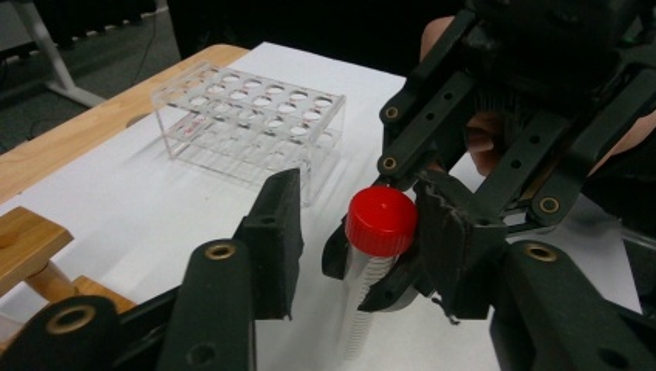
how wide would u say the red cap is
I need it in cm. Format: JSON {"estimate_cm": 2.0}
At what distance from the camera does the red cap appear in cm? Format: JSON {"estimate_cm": 10.0}
